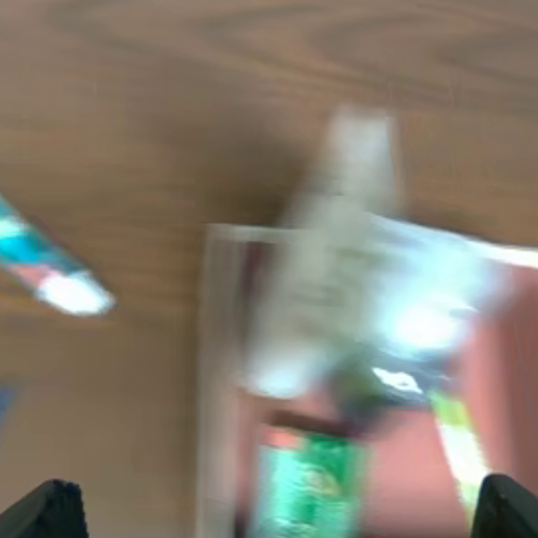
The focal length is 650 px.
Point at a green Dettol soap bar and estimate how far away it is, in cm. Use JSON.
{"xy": [309, 469], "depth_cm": 34.7}
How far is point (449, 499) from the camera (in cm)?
38.3
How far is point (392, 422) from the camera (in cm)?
39.6
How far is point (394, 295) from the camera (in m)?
0.271
